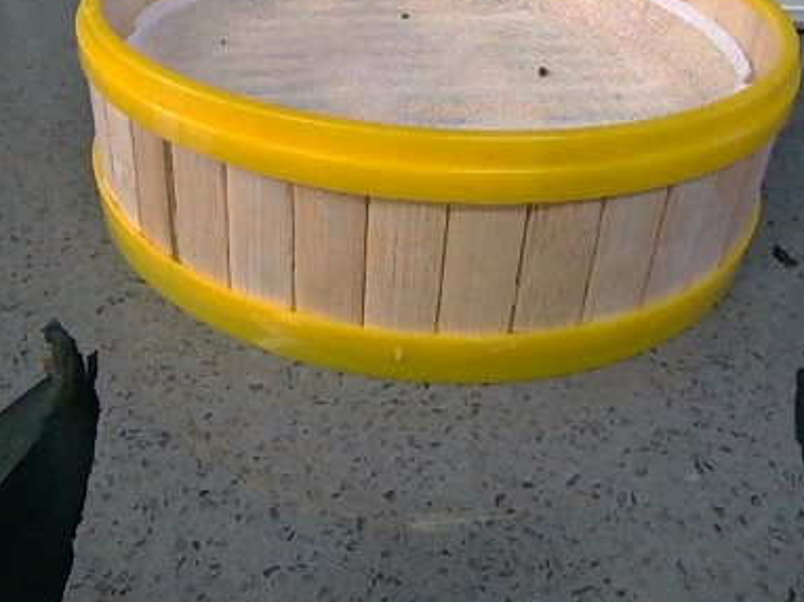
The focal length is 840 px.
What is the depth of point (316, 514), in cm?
17.4
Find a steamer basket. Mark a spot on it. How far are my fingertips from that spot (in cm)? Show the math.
Where the fingertips would meet: pixel (436, 393), depth ≈ 10.2 cm
Steamer basket: pixel (348, 245), depth ≈ 19.2 cm
Forward = object depth − fingertip depth = 19.2 − 10.2 = 9.0 cm
Right of the fingertips ≈ -1.2 cm
Down from the fingertips ≈ -1.5 cm
Distance = √(forward² + right² + down²) = √(9.0² + (-1.2)² + (-1.5)²) = 9.2 cm
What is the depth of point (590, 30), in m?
0.34
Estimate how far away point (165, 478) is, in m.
0.18
